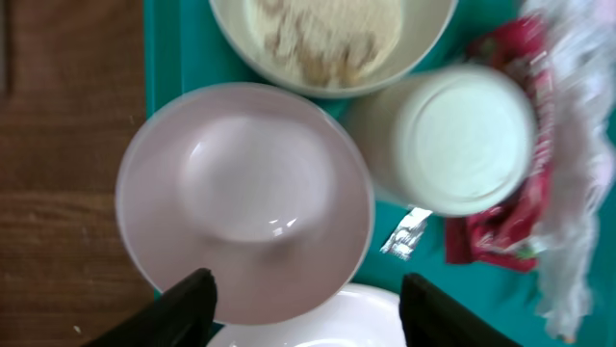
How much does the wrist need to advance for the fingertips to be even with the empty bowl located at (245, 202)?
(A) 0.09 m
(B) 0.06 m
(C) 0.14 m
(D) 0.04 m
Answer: (A) 0.09 m
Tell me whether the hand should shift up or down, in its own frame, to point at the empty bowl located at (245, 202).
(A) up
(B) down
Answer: (B) down
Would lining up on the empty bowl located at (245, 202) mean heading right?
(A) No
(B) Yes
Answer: (A) No
